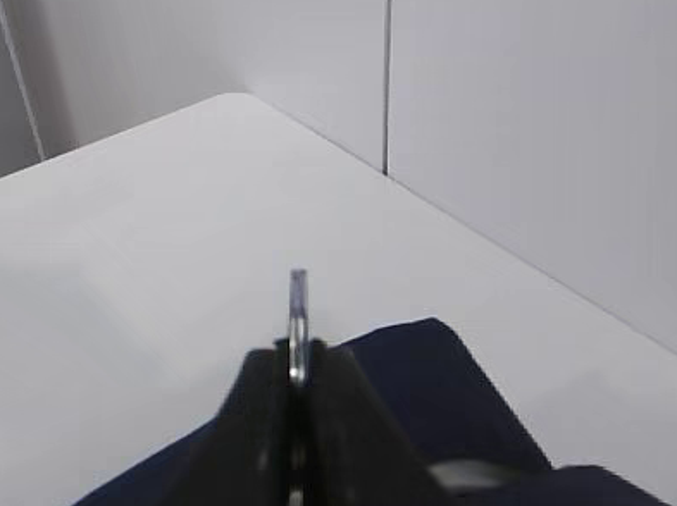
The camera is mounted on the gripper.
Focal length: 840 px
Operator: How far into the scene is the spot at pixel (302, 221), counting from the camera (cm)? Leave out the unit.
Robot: 65
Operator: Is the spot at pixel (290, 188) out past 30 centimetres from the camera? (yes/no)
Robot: yes
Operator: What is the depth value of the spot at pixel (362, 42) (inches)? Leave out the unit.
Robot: 25
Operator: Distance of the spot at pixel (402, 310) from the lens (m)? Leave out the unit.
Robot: 0.57
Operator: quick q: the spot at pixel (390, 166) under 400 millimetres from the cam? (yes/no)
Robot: no
